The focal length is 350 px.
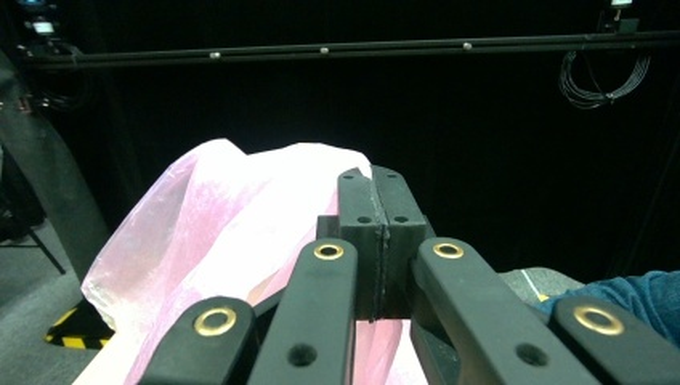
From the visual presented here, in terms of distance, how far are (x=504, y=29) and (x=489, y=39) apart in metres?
0.080

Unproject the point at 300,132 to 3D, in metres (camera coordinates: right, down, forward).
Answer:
(-0.138, -0.211, 1.217)

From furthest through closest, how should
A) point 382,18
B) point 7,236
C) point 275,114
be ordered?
point 7,236
point 275,114
point 382,18

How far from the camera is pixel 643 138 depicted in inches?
45.26

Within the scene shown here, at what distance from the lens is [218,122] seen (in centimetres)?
122.3

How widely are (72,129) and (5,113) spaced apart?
0.179 meters

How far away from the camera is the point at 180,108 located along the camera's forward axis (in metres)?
1.212

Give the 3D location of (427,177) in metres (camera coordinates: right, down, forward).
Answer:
(0.317, -0.057, 1.268)

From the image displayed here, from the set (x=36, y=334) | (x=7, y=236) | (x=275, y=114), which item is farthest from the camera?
(x=7, y=236)

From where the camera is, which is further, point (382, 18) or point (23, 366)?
point (23, 366)

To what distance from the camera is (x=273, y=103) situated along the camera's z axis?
1176 mm

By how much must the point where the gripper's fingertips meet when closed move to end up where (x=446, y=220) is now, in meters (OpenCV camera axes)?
(0.402, 0.100, 1.234)

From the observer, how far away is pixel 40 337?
55.95 inches

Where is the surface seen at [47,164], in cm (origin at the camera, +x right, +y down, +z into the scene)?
(-104.1, -10.1, 122.6)

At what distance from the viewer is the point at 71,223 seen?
1324mm

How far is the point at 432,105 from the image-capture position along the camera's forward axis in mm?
1144

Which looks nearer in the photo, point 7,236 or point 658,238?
point 658,238

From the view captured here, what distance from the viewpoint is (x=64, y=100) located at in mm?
1201

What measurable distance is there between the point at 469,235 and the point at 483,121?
18.12 inches

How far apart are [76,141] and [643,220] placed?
6.907 feet

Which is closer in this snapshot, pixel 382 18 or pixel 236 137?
pixel 382 18

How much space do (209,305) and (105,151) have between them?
1534 mm

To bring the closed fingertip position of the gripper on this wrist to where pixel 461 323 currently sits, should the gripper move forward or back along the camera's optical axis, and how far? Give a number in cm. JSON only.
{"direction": "back", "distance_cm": 5.6}

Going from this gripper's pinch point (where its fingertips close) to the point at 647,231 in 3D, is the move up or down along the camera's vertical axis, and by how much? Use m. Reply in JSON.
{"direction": "down", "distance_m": 0.135}

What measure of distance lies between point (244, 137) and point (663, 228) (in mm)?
1537

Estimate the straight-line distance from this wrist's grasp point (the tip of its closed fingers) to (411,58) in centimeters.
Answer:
107.5

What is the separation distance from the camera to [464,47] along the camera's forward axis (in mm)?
1007
